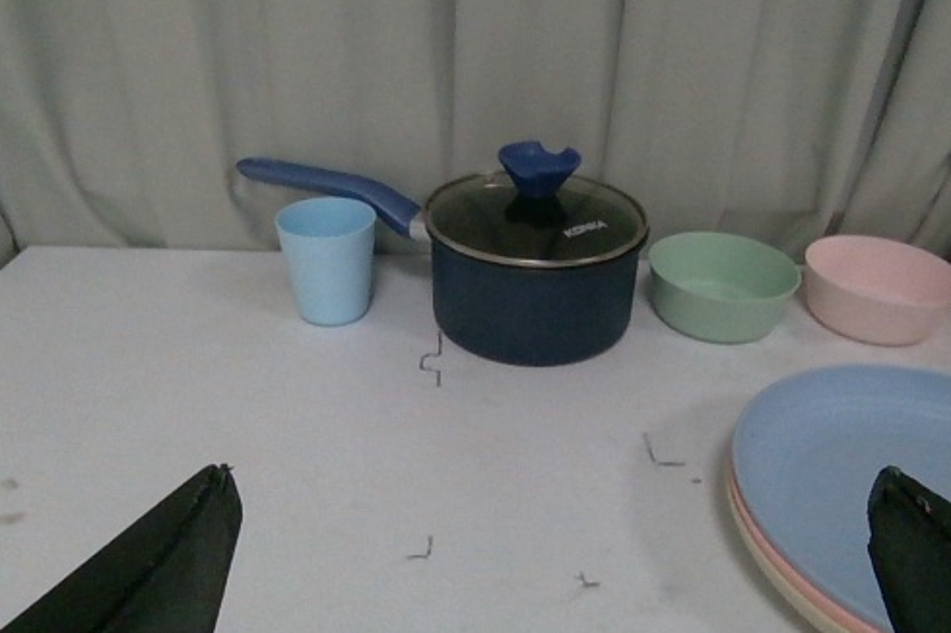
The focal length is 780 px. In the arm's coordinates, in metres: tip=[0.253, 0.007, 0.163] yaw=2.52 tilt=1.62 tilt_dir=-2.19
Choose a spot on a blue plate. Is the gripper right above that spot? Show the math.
Blue plate: pixel (819, 433)
Going straight down, the gripper lands: below the picture
Offset right in the picture ~ 0.221 m
Offset up in the picture ~ 0.311 m
Picture right, in the arm's axes = (cos(yaw), sin(yaw)) = (cos(2.52), sin(2.52)) = (-0.813, 0.582)
Picture up, in the arm's axes = (-sin(yaw), cos(yaw)) = (-0.582, -0.813)
Move = offset right * picture right + offset up * picture up = 0.221 * (-0.813, 0.582) + 0.311 * (-0.582, -0.813) = (-0.361, -0.124) m
New position = tip + move = (0.253, 0.007) + (-0.361, -0.124) = (-0.108, -0.117) m
Distance to move = sqrt((-0.361)**2 + (-0.124)**2) = 0.382 m
Lined up (within 0.02 m)? 0.382 >= 0.02, so no
